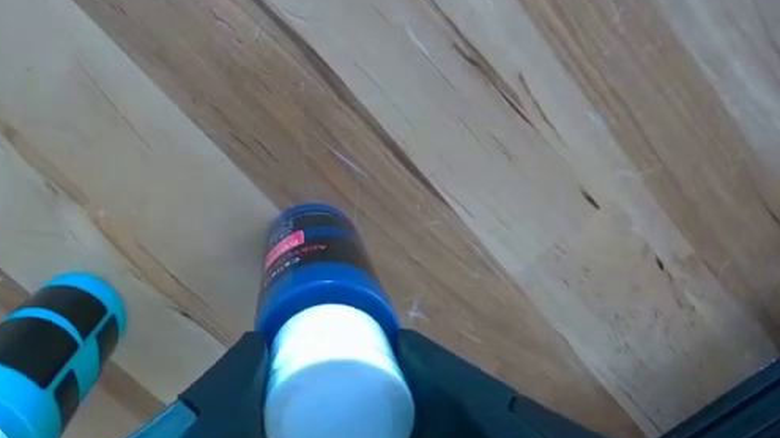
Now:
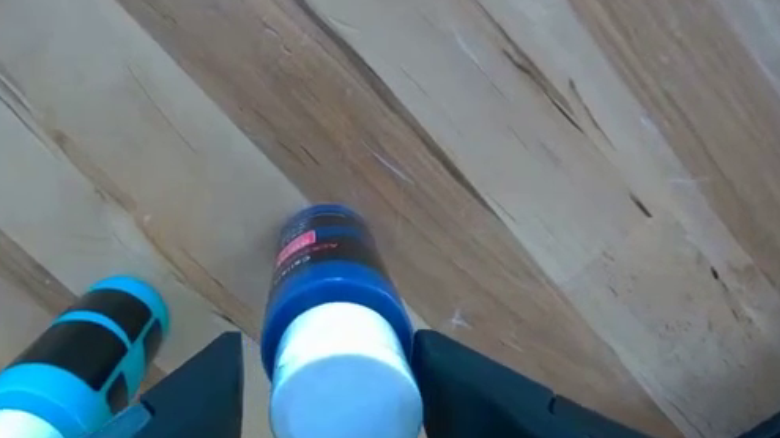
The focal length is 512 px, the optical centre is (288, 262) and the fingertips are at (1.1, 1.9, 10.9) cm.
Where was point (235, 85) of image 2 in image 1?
[188, 78]
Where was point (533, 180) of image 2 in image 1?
[486, 174]
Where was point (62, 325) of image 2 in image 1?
[11, 322]
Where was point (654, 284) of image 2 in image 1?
[604, 275]
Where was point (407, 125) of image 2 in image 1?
[361, 119]
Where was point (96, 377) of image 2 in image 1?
[45, 375]
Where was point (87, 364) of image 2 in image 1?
[35, 362]
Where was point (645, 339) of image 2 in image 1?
[596, 329]
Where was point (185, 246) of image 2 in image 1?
[142, 242]
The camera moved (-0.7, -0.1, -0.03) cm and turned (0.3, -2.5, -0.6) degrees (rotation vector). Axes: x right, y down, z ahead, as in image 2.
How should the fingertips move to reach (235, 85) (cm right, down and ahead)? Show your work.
Same point in image 1: (188, 78)
Lens distortion: small
Corrected for the turn = (188, 78) rotated by (-0.3, 2.5, 0.6) degrees = (213, 81)
Disparity in x = 213 - 235 = -22 px
Pixels from centre = 213 - 288 = -75 px
Depth = (focal length * move right - pixels from centre * move ahead) / disparity = (512 * (-0.7) - (-75) * (-0.03)) / (-22) = (-358.4 - 2.25) / (-22) = -360.65 / (-22) = 16.4 cm
Right of the camera = (x - centre x) * depth / focal length = (235 - 288) * 16.4 / 512 = -1.7 cm
Down from the camera = (y - centre y) * depth / focal length = (85 - 262) * 16.4 / 512 = -5.7 cm
From the fingertips = (right, down, depth) - fingertips = (-1.7, -5.7, 16.4) - (1.1, 1.9, 10.9) = (-2.8, -7.6, 5.5) cm
Between the fingers? no
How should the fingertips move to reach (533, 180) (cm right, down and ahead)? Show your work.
Same point in image 1: (486, 174)
Lens distortion: small
Corrected for the turn = (486, 174) rotated by (-0.3, 2.5, 0.6) degrees = (513, 177)
Disparity in x = 513 - 533 = -20 px
Pixels from centre = 513 - 288 = 225 px
Depth = (focal length * move right - pixels from centre * move ahead) / disparity = (512 * (-0.7) - 225 * (-0.03)) / (-20) = (-358.4 - (-6.75)) / (-20) = -351.65 / (-20) = 17.6 cm
Right of the camera = (x - centre x) * depth / focal length = (533 - 288) * 17.6 / 512 = 8.4 cm
Down from the camera = (y - centre y) * depth / focal length = (180 - 262) * 17.6 / 512 = -2.8 cm
From the fingertips = (right, down, depth) - fingertips = (8.4, -2.8, 17.6) - (1.1, 1.9, 10.9) = (7.3, -4.7, 6.7) cm
Between the fingers? no
